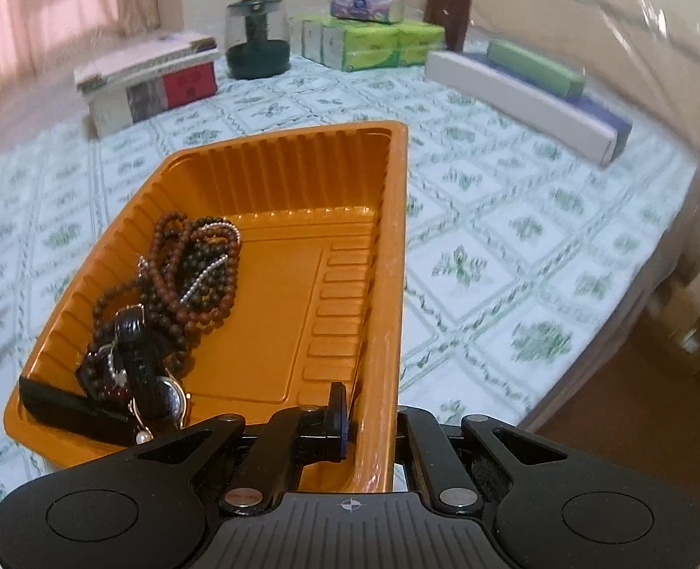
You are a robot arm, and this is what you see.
1. Depth-wise, the dark jar @ [256, 38] or the black-strapped wristwatch @ [153, 382]: which comes first?
the black-strapped wristwatch
2. Looking at this photo, would you say the orange tray @ [391, 239] is nearer to the camera than the long white box @ [523, 100]?
yep
3. What's the distance to the spot at pixel [177, 203] from the camera position?
roughly 10.9 inches
4. Tell me the distance from the camera to the spot at pixel [482, 8].
roughly 48.3 inches
5. Determine the distance from the dark jar @ [256, 38] to the orange tray @ [391, 239].
roughly 24.1 inches
6. Range to the spot at pixel [439, 541]?
roughly 1.7 inches
